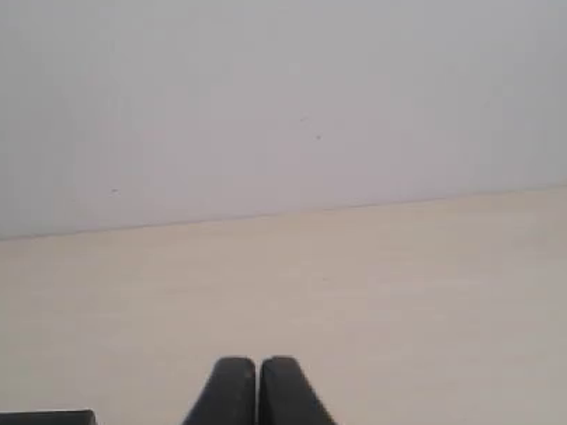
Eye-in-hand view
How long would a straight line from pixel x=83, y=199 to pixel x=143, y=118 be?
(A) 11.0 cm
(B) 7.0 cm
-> (A)
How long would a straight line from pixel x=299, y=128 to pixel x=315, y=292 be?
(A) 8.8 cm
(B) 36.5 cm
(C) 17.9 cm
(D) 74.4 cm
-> (C)
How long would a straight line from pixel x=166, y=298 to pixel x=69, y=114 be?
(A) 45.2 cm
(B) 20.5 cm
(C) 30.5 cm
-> (B)
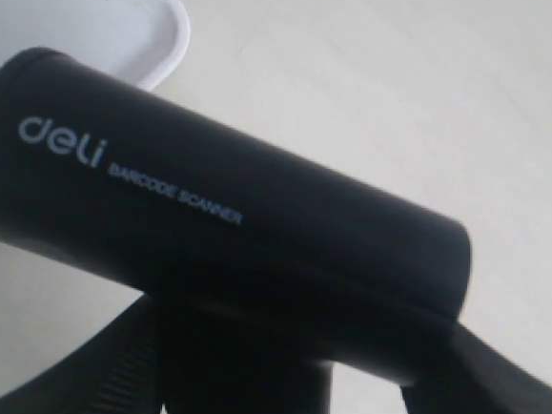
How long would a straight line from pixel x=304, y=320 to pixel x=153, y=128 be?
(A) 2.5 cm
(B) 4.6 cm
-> (B)
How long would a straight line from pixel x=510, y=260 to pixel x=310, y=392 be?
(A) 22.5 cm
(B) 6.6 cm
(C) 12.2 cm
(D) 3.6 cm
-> (A)
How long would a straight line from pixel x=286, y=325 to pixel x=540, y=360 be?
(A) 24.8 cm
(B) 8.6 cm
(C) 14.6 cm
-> (A)
